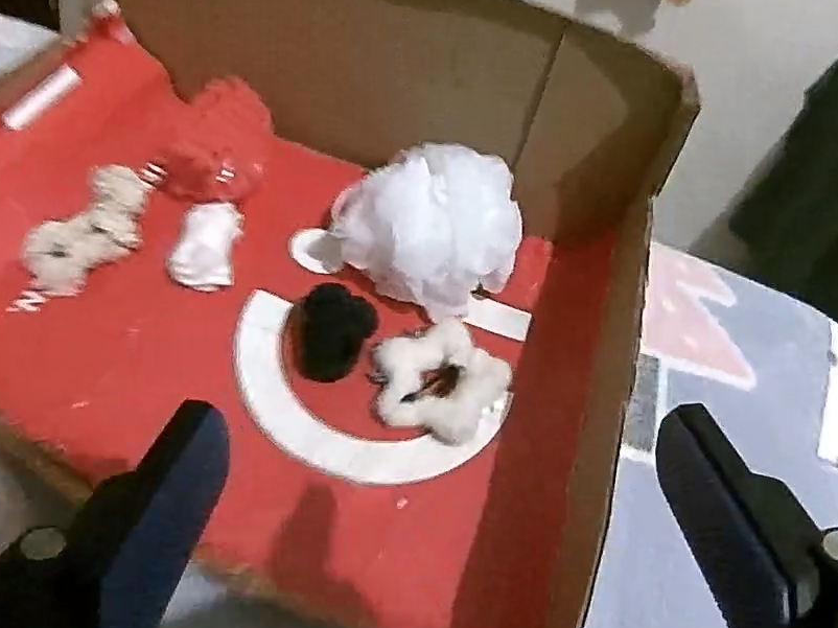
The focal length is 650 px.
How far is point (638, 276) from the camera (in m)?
0.28
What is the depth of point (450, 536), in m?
0.25
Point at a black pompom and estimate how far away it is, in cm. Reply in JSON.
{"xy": [330, 333], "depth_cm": 28.0}
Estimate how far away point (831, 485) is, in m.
0.31
